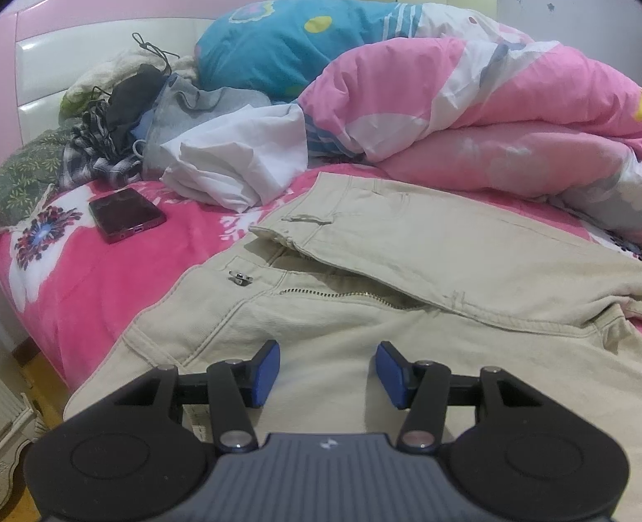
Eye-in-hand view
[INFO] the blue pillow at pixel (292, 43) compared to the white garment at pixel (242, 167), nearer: the white garment
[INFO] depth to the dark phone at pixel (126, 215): 31.1 centimeters
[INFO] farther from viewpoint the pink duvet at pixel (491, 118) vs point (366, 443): the pink duvet at pixel (491, 118)
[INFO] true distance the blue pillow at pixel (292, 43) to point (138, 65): 35.8 centimeters
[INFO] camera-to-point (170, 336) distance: 14.6 centimeters
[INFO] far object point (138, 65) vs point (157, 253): point (138, 65)
